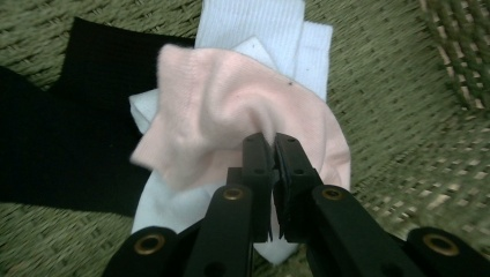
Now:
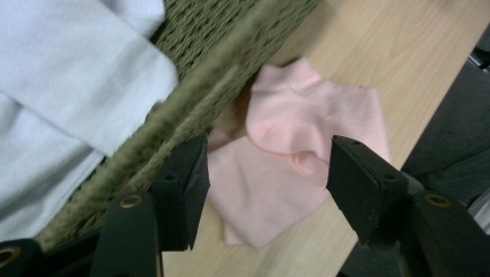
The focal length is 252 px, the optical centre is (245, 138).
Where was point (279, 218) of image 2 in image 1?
out of view
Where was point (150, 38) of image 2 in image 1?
hidden
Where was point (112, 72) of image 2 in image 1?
hidden
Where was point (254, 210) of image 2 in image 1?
out of view
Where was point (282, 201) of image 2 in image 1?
out of view
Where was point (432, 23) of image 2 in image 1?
out of view
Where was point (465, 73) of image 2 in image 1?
out of view
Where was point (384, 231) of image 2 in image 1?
on the gripper
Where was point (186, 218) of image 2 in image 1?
on the gripper
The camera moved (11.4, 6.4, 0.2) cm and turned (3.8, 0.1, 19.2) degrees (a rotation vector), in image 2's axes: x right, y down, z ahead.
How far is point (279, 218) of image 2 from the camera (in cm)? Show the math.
Same point in image 1: out of view, so can't triangulate
Depth ≈ 20.9 cm
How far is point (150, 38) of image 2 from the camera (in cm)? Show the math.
Same point in image 1: hidden, so can't triangulate
Depth ≈ 19.8 cm
